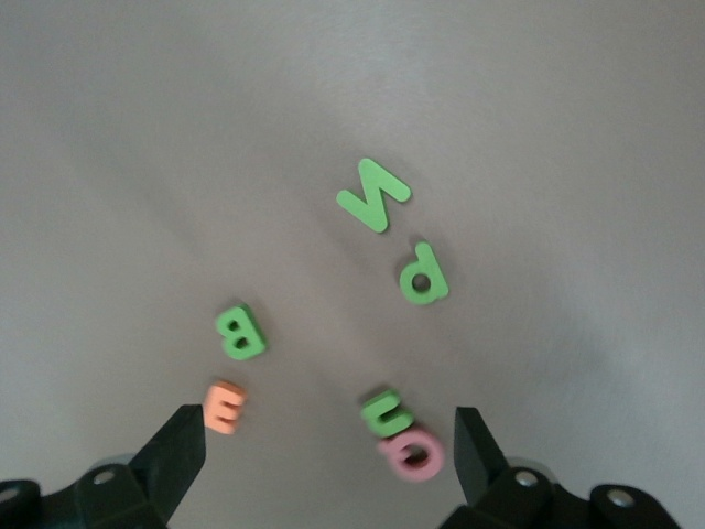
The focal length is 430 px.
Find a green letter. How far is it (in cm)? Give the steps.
Position in the image: (424, 270)
Edge pixels: (399, 283), (439, 266)
Size in the image = sqrt((439 - 399)**2 + (283 - 266)**2) = 43 px
True size ~ 2.4 cm
Depth = focal length * true size / size in the image = 430 * 2.4 / 43 = 24.0 cm
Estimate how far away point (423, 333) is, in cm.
24.9
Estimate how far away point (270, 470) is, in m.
0.29
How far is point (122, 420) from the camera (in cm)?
29.7
